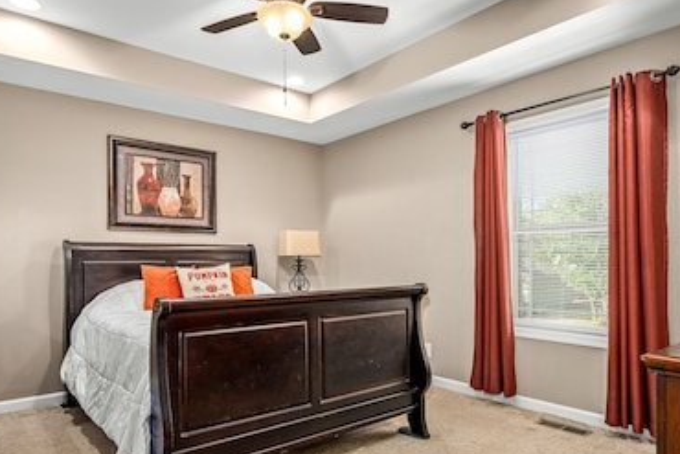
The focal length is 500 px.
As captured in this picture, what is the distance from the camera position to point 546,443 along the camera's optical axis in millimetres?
2886

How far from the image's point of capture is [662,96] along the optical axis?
300 centimetres

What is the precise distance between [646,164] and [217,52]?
10.6 feet

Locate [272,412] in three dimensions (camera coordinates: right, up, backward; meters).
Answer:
(-0.34, -0.95, -2.47)

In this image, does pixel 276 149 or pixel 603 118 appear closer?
pixel 603 118

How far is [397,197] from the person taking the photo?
4812mm

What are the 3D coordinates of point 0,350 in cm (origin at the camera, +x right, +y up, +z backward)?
(-257, -95, -379)

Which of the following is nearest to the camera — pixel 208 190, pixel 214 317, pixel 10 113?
pixel 214 317

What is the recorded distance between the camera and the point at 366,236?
5.14 metres

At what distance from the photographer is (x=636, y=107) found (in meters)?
3.07

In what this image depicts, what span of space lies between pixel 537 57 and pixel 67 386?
4196mm

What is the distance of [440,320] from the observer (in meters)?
4.34

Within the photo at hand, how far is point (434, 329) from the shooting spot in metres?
4.39

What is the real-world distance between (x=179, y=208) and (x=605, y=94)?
3.62 metres

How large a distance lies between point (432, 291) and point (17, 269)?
3.39 m

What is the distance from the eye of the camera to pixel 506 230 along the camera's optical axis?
149 inches

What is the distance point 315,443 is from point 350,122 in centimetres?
311

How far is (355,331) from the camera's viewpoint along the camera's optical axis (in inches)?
113

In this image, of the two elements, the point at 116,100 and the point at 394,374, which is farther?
the point at 116,100

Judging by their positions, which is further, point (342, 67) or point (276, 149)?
point (276, 149)

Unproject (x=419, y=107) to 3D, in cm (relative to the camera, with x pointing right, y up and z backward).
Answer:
(72, 105, -451)

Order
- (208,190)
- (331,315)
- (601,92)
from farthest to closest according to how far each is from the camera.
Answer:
(208,190)
(601,92)
(331,315)

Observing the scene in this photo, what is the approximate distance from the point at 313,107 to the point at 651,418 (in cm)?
384
